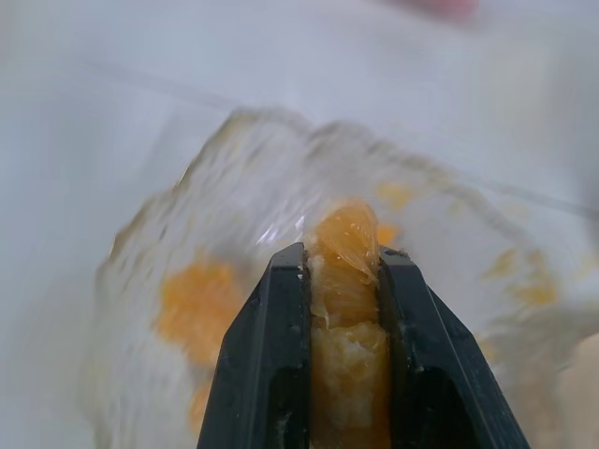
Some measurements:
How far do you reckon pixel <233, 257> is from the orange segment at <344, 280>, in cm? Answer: About 12.7cm apart.
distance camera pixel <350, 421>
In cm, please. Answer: Depth: 6.3cm.
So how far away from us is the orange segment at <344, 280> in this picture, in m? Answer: Approximately 0.078m.
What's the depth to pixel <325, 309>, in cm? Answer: Approximately 7.3cm.
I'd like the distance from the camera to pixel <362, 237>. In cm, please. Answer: It's roughly 8.7cm from the lens.
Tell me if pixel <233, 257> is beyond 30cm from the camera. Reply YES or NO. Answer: NO
